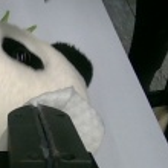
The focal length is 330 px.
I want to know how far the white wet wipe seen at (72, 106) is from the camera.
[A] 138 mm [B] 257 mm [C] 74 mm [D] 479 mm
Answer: A
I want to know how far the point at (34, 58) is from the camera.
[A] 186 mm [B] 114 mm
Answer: A
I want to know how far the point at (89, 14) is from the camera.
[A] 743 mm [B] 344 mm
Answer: B
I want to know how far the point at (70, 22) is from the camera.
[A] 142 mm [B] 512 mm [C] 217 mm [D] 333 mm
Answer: D
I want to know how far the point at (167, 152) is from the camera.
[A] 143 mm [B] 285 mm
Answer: B
